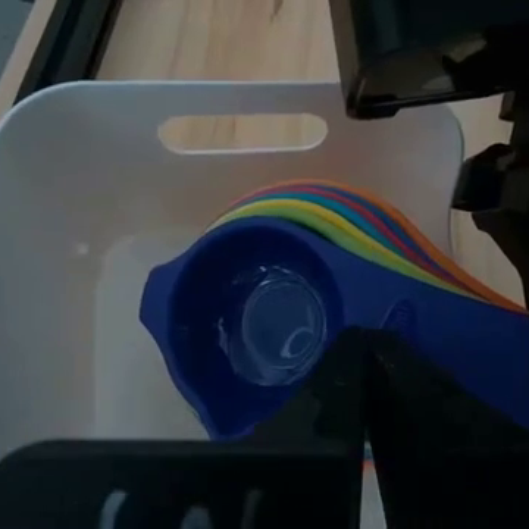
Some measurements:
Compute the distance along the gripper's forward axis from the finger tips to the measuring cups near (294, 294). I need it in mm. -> Approximately 26 millimetres.
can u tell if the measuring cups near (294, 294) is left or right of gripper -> My answer: left.
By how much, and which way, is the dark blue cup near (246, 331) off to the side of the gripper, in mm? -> 34 millimetres left, roughly.
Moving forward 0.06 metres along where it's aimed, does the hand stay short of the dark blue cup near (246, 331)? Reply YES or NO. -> NO.
